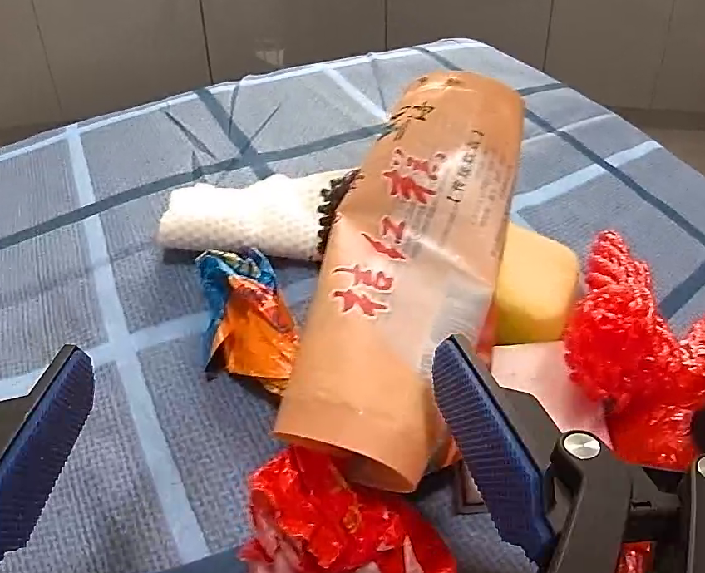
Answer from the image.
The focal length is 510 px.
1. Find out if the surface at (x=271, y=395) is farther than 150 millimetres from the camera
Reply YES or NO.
YES.
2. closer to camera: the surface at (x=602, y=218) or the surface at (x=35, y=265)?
The surface at (x=35, y=265).
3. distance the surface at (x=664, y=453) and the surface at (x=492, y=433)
Roughly 93 millimetres.
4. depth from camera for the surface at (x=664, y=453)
Roughly 137 millimetres.
